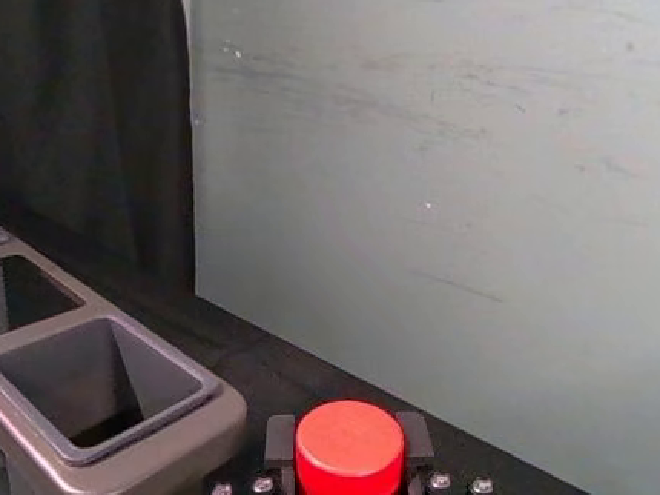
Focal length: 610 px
- the red cap near (349, 466) range from camera (inches): 5.1
- point (398, 249) or point (610, 63) in front: point (610, 63)
- distance from camera to point (109, 83) (inches): 34.3
- camera depth of point (579, 102) (inches): 23.8
- distance camera to point (587, 274) (inches): 25.8
- measured depth of point (106, 417) (inches): 9.2
- point (527, 131) camera range (inches): 25.4
- range the red cap near (349, 466) to point (579, 102) (inches): 22.4
